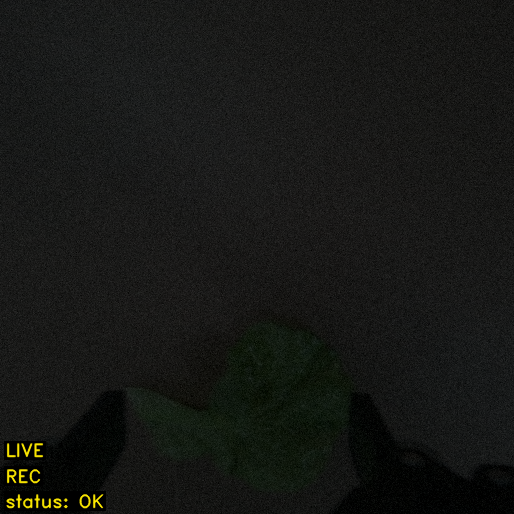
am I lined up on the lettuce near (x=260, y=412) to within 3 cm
no
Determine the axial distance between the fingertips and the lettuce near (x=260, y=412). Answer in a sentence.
The along-axis distance from the fingertips to the lettuce near (x=260, y=412) works out to 13.3 cm.
